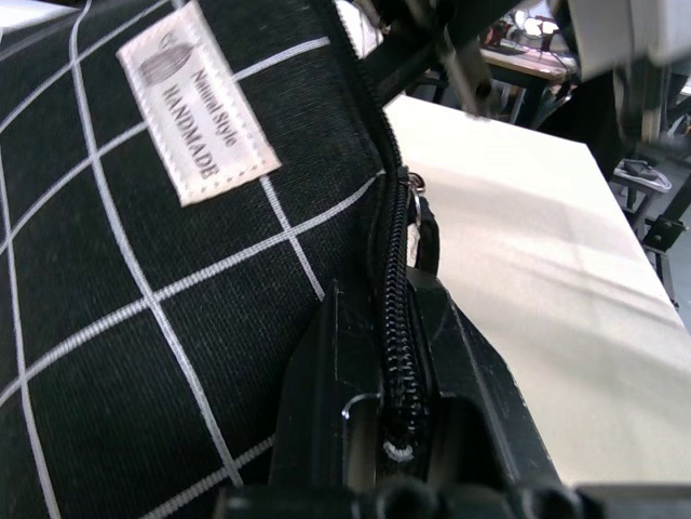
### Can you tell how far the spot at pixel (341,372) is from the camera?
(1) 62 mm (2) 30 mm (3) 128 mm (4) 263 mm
1

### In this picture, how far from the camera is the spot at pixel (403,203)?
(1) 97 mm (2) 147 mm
1

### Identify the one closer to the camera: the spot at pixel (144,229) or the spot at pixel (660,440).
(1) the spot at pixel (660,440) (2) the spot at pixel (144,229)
2

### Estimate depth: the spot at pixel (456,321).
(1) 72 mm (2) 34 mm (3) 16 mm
1

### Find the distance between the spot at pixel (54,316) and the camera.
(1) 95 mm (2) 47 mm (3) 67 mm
1

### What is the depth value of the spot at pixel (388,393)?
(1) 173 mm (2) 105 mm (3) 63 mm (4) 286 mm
3

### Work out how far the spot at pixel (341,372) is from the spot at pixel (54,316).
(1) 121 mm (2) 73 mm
2

